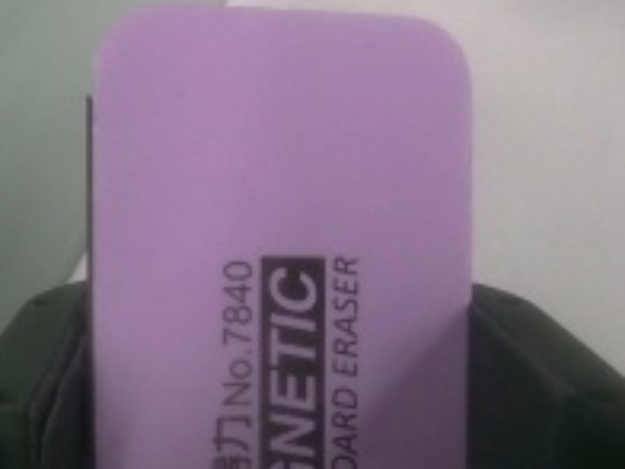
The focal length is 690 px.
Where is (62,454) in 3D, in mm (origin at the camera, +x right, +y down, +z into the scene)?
(-25, 22, 66)

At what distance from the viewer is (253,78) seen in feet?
0.280

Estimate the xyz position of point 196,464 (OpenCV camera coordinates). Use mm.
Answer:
(-13, 25, 73)

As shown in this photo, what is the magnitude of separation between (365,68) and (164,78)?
0.97 inches

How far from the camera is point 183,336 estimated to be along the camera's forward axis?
0.076 meters

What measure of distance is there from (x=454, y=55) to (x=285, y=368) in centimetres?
4.4

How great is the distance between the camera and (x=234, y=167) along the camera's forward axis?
8.3 centimetres

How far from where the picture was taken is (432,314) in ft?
0.275

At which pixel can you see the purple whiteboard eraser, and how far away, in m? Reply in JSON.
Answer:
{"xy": [279, 371], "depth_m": 0.077}

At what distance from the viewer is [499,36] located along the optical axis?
0.228 meters

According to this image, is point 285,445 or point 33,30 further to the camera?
point 33,30

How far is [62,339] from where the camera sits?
7.5 cm

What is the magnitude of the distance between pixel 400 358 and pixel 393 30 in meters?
0.040

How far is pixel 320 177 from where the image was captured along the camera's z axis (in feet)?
0.279

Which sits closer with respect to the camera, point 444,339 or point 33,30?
point 444,339

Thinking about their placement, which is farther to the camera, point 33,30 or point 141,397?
point 33,30

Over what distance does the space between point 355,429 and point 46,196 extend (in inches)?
4.14

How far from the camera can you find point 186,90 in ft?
0.273
